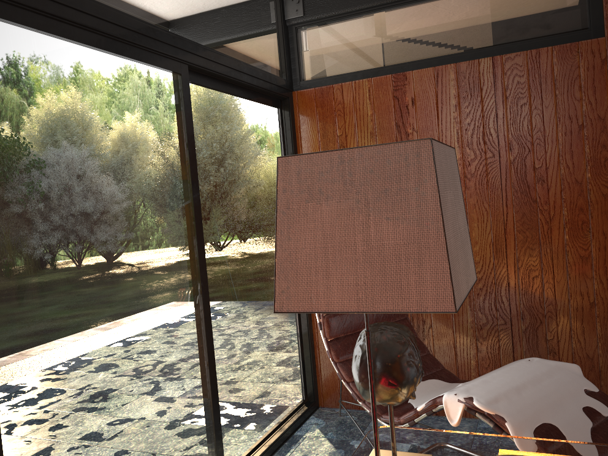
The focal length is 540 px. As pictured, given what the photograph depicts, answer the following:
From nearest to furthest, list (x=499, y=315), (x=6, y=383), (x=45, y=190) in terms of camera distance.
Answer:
(x=6, y=383), (x=45, y=190), (x=499, y=315)

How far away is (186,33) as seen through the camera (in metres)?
2.36

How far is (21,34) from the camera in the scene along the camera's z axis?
159cm

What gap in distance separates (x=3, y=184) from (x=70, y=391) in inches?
25.9

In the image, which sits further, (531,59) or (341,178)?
(531,59)

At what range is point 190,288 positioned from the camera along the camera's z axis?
2278 mm

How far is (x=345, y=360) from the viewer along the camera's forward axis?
2.48 meters

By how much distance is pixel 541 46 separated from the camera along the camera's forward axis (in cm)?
279

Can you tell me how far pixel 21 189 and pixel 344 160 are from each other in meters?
1.09

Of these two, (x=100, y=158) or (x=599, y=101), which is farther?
(x=599, y=101)

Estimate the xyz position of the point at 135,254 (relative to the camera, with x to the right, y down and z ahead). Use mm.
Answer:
(-614, 95, 1977)

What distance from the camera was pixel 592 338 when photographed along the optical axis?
2782 mm

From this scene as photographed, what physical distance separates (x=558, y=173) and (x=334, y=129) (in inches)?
49.1

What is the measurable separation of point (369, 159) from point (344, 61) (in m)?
2.49

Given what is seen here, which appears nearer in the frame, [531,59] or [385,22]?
[531,59]

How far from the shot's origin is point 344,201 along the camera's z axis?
0.91 metres

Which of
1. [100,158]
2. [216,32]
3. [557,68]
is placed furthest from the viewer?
[557,68]

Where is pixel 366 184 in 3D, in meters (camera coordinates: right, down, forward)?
(0.10, -0.07, 0.90)

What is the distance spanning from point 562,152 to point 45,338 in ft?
8.17

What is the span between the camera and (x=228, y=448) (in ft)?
8.36

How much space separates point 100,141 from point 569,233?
228cm

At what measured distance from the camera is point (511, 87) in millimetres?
2842

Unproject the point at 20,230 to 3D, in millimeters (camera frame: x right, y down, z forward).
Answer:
(-806, 6, 1547)
